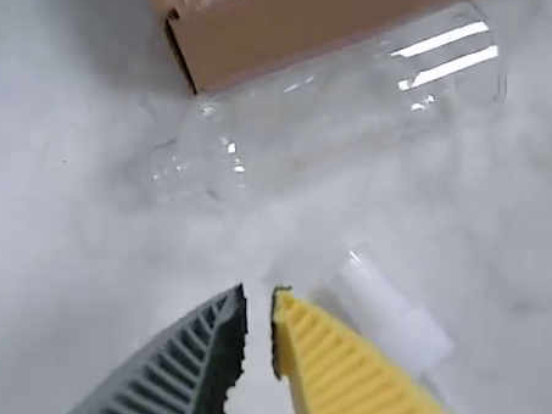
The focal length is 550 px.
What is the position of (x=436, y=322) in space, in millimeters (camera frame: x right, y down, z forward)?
(52, 37, 177)

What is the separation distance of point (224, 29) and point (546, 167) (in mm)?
119

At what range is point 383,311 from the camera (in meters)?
0.178

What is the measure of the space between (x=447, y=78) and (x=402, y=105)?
2.0 centimetres

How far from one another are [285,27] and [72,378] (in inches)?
5.09

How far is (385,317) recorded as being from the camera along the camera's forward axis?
17.7 cm

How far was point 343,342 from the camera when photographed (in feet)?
0.376

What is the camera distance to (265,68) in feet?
0.643

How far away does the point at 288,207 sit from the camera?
18.7 cm

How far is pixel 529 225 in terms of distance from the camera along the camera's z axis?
186 millimetres

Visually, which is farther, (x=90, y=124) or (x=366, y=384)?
(x=90, y=124)

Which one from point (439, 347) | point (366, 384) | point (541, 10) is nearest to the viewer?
point (366, 384)

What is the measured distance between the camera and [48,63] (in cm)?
20.3

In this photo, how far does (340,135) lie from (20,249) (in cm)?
11.5

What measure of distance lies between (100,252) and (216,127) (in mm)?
58

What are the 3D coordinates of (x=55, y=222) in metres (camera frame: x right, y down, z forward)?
(-0.074, 0.005, 0.186)

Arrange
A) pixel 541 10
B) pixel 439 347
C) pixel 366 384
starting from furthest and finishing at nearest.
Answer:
pixel 541 10 → pixel 439 347 → pixel 366 384

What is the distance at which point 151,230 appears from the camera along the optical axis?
0.185 metres

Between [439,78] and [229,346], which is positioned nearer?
[229,346]

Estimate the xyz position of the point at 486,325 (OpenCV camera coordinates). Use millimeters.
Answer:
(68, 38, 177)

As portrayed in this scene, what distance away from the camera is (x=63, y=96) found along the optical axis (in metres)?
0.199

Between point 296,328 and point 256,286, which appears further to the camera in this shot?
point 256,286

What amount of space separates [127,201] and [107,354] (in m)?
0.050
